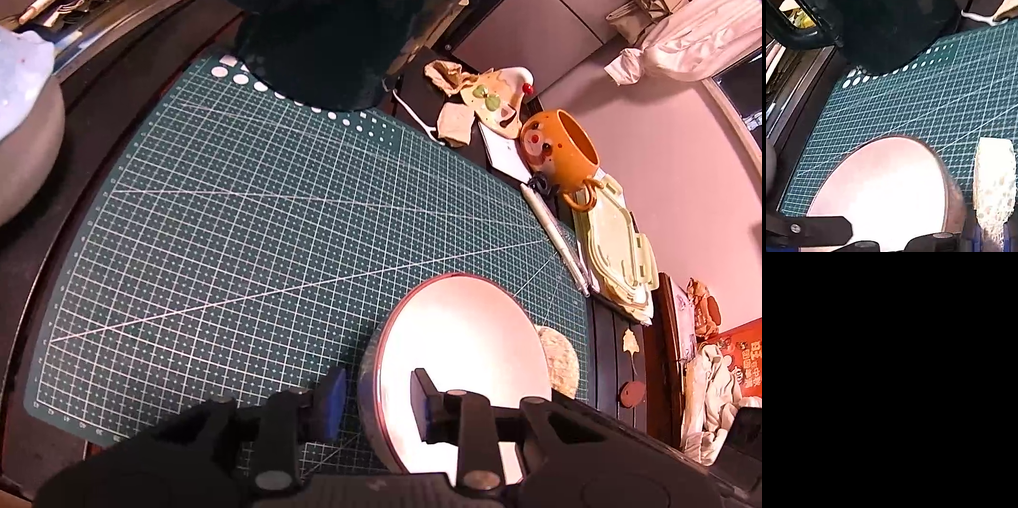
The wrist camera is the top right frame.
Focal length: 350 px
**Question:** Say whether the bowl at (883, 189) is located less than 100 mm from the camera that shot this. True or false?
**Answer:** false

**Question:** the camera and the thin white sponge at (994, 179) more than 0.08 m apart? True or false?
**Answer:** true

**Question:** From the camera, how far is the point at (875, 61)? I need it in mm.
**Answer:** approximately 400 mm

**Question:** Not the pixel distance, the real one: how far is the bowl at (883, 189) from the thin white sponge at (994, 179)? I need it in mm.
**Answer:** approximately 99 mm

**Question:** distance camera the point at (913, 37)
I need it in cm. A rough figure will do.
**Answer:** approximately 37 cm

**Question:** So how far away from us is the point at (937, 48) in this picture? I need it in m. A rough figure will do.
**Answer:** approximately 0.37 m

